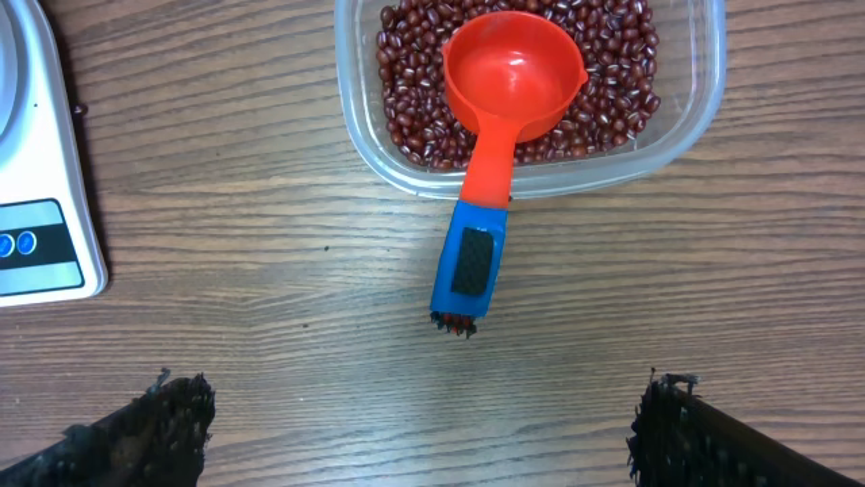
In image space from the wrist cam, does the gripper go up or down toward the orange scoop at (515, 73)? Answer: It has to go up to point at the orange scoop at (515, 73).
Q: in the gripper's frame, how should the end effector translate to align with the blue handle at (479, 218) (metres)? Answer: 0.020 m right and 0.006 m up in the gripper's frame.
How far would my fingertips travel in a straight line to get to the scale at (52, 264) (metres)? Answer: Estimated at 0.285 m.
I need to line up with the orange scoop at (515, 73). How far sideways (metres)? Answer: 0.043 m right or so.
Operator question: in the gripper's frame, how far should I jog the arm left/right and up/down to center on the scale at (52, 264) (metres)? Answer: The in-plane displacement from the gripper axis to the scale at (52, 264) amounts to 0.230 m left and 0.051 m down.
